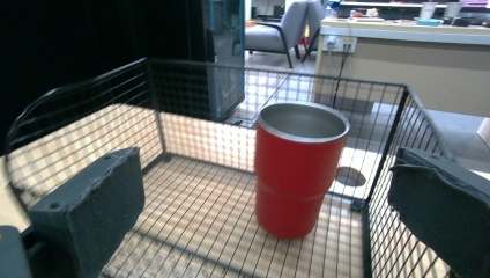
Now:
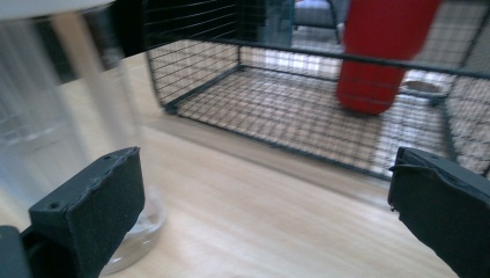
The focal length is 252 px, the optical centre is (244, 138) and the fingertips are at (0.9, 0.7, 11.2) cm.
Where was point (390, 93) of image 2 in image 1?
[307, 223]
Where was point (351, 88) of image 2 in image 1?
[269, 219]
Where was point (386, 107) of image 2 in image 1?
[308, 231]
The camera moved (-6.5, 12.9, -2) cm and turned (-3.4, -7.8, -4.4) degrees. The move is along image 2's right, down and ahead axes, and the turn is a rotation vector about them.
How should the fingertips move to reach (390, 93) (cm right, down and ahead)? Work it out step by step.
In image 1: (307, 223)
Lens distortion: small
Corrected for the turn = (307, 223) rotated by (3.4, 7.8, 4.4) degrees = (337, 216)
Shift in y = 216 - 93 = 123 px
Pixels from centre = 216 - 138 = 78 px
Depth = (focal length * move down - pixels from centre * move ahead) / shift = (252 * 12.9 - 78 * (-2)) / 123 = (3250.8 - (-156)) / 123 = 3406.8 / 123 = 27.7 cm
Right of the camera = (x - centre x) * depth / focal length = (390 - 244) * 27.7 / 252 = 16.0 cm
Down from the camera = (y - centre y) * depth / focal length = (93 - 138) * 27.7 / 252 = -4.9 cm
From the fingertips = (right, down, depth) - fingertips = (16.0, -4.9, 27.7) - (0.9, 0.7, 11.2) = (15.1, -5.6, 16.5) cm
Is that point where the fingertips would close? no
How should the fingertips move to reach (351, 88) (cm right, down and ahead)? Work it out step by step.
In image 1: (269, 219)
Lens distortion: small
Corrected for the turn = (269, 219) rotated by (3.4, 7.8, 4.4) degrees = (298, 207)
Shift in y = 207 - 88 = 119 px
Pixels from centre = 207 - 138 = 69 px
Depth = (focal length * move down - pixels from centre * move ahead) / shift = (252 * 12.9 - 69 * (-2)) / 119 = (3250.8 - (-138)) / 119 = 3388.8 / 119 = 28.5 cm
Right of the camera = (x - centre x) * depth / focal length = (351 - 244) * 28.5 / 252 = 12.1 cm
Down from the camera = (y - centre y) * depth / focal length = (88 - 138) * 28.5 / 252 = -5.7 cm
From the fingertips = (right, down, depth) - fingertips = (12.1, -5.7, 28.5) - (0.9, 0.7, 11.2) = (11.2, -6.4, 17.3) cm
Is that point where the fingertips would close? no
